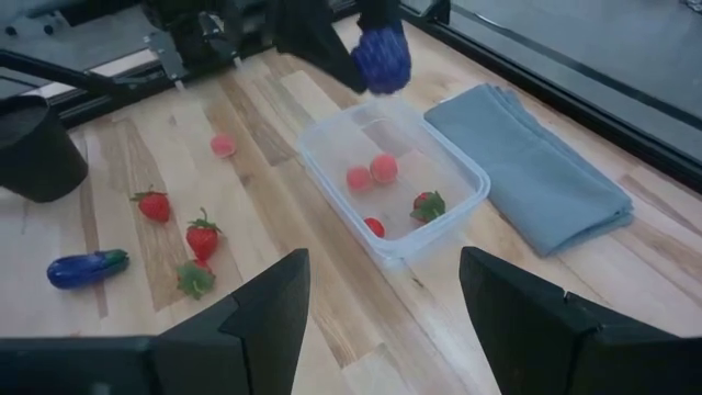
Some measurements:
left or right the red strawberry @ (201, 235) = left
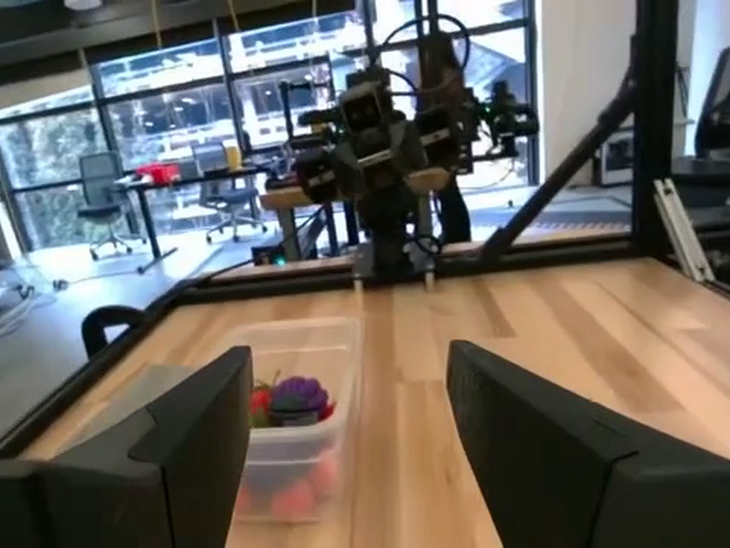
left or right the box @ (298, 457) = left
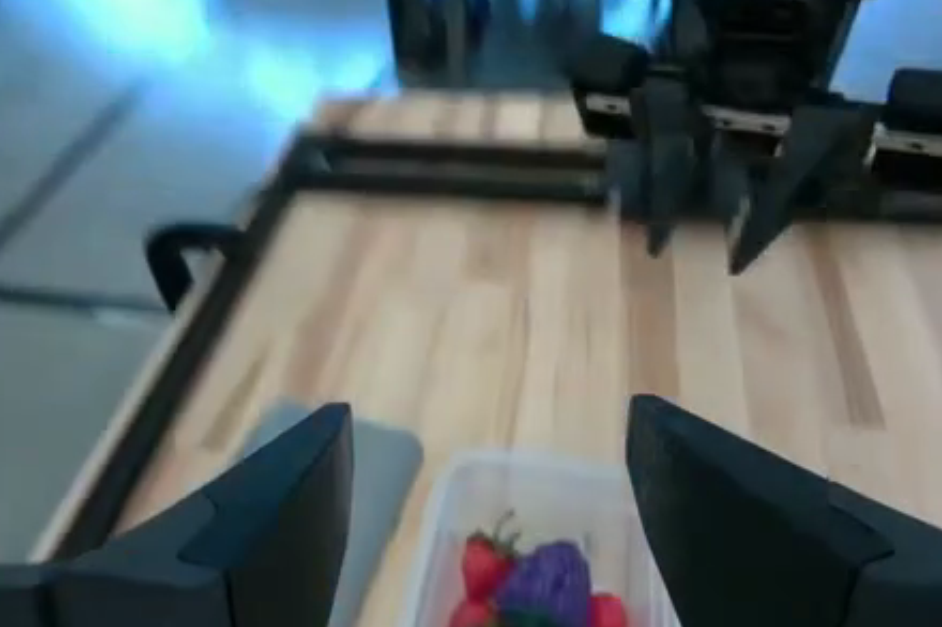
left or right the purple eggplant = right
